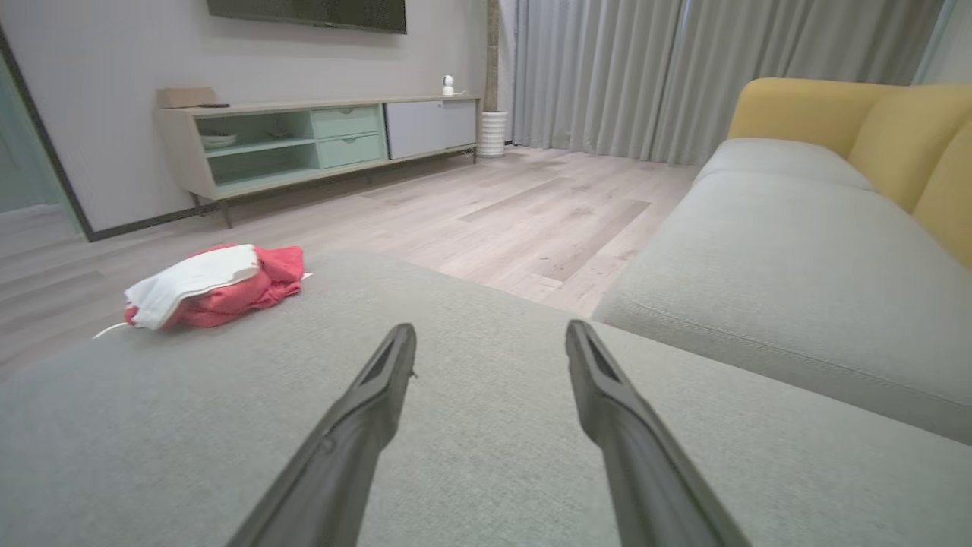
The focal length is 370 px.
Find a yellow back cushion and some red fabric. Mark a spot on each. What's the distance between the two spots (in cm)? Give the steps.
Yellow back cushion: at (885, 149), depth ≈ 134.7 cm
Red fabric: at (207, 310), depth ≈ 38.5 cm
Offset across the image ≈ 191.9 cm
Depth offset = 134.7 − 38.5 = 96.2 cm
Straight-line distance = √(offset across the image² + depth offset²) = √(191.9² + 96.2²) = 214.7 cm
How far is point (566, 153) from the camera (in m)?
3.634
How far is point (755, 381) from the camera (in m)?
0.337
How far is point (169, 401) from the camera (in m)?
0.303
